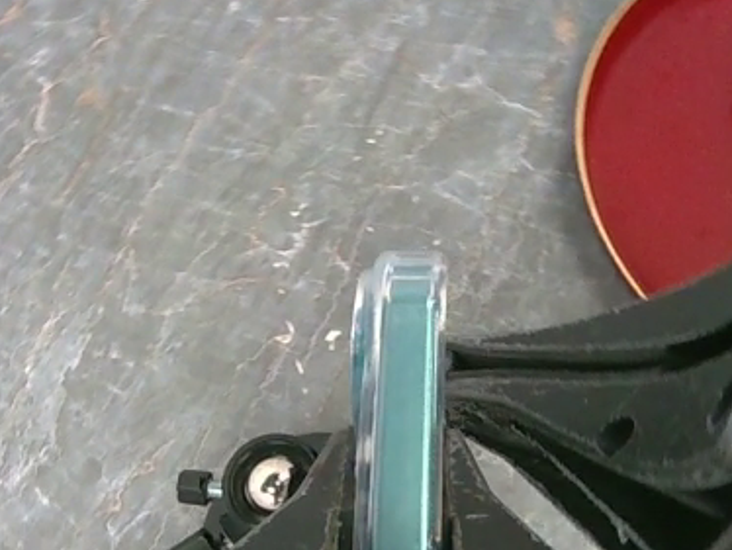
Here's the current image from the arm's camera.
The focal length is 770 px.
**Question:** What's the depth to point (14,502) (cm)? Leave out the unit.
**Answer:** 37.7

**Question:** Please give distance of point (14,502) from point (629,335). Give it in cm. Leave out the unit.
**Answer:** 33.8

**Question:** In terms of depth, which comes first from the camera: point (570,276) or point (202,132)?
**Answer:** point (570,276)

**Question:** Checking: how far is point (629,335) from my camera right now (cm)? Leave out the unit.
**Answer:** 14.3

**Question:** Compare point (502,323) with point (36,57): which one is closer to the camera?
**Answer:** point (502,323)

